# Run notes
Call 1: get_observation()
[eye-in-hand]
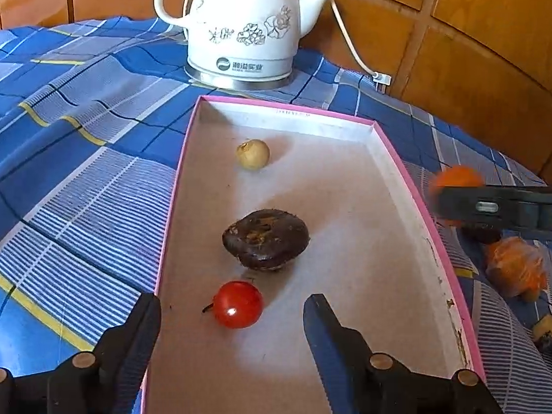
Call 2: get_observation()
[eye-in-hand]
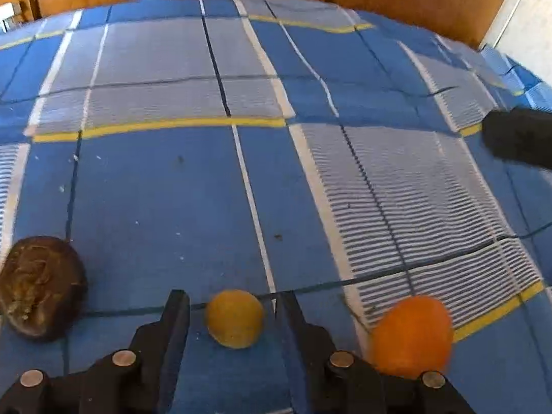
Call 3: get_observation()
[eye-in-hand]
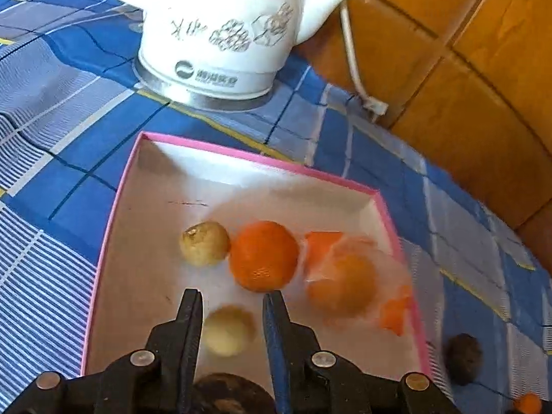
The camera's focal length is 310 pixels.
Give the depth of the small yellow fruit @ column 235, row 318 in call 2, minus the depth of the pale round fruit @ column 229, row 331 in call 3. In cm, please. -3.1
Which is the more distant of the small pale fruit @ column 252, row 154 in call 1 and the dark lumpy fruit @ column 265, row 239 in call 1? small pale fruit
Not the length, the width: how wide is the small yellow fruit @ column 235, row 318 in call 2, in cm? 2.4
